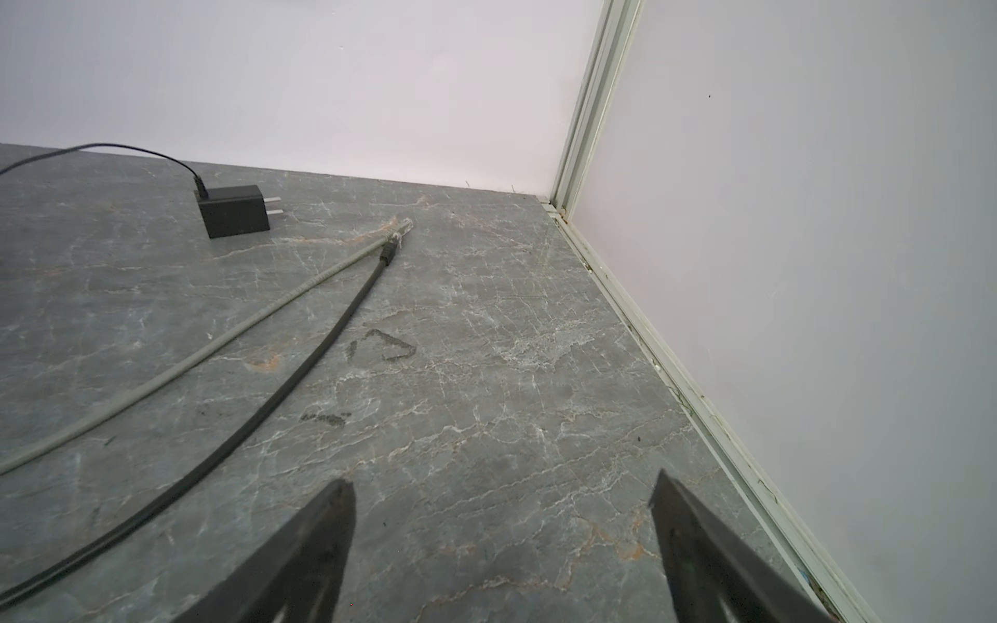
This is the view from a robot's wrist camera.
- The black power adapter at x=233, y=208, relative to the gripper: left side or right side? Reply in plain English.
- It's left for the black power adapter at x=233, y=208.
- camera image wise should i go up or down to be aiming at the black power adapter at x=233, y=208
Reply in plain English.
- Up, as the camera sees it.
